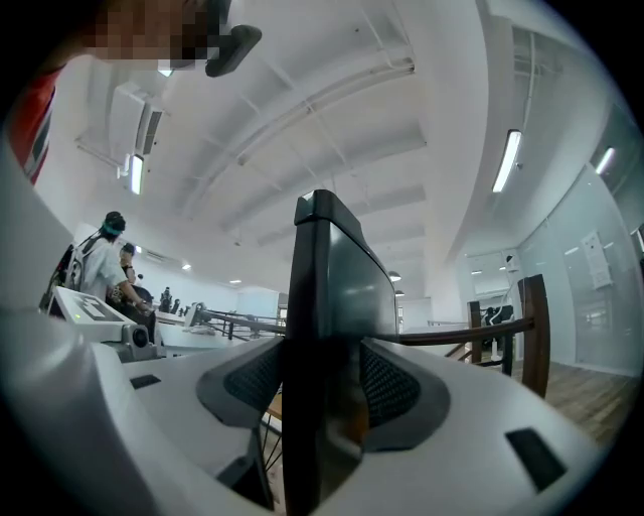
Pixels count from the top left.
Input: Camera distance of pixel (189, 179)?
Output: around 2.46 metres
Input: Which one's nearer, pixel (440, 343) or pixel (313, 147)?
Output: pixel (440, 343)
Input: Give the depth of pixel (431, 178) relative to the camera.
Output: around 2.17 metres
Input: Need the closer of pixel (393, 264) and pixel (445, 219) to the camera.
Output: pixel (445, 219)
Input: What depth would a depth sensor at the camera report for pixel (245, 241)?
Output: around 4.95 metres
